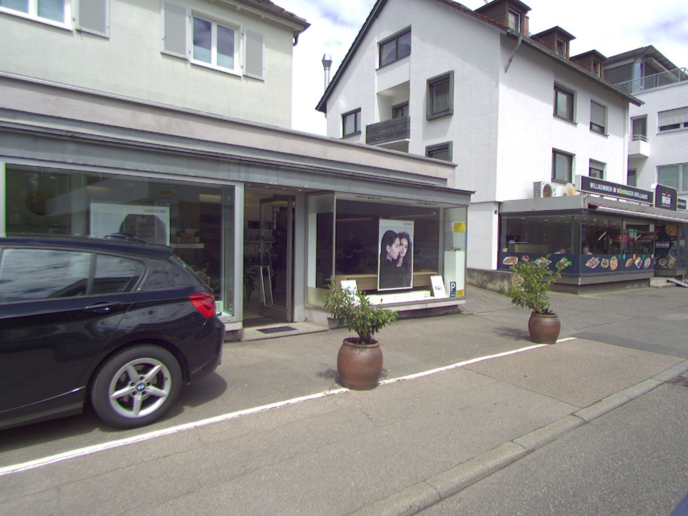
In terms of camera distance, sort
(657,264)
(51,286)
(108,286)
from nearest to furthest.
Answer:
(108,286)
(51,286)
(657,264)

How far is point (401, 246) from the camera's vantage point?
8494 millimetres

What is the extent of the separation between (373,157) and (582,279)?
29.7ft

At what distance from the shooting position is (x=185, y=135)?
6413 mm

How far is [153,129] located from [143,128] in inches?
4.8

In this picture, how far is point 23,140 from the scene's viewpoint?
186 inches

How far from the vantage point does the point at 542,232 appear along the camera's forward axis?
84.4ft

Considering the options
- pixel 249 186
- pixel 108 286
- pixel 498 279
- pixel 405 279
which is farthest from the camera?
pixel 498 279

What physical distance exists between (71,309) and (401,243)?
241 inches

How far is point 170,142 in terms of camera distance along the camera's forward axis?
6.26 metres

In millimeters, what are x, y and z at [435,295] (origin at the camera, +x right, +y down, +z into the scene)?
(1841, 725, 8848)

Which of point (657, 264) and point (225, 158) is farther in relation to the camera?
point (657, 264)

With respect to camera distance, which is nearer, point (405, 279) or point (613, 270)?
point (405, 279)

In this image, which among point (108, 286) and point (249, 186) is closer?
point (108, 286)

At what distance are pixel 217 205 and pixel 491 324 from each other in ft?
26.5

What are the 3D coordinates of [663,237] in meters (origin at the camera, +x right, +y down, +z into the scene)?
(14.67, -0.89, 19.75)

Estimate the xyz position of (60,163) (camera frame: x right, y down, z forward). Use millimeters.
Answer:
(-3098, -997, 4994)

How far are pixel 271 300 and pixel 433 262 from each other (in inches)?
149

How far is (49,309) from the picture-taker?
10.2 ft

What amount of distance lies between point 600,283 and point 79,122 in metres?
15.2

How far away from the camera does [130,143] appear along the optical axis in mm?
5279

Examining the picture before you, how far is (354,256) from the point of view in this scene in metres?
11.4

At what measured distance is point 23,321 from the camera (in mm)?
3036
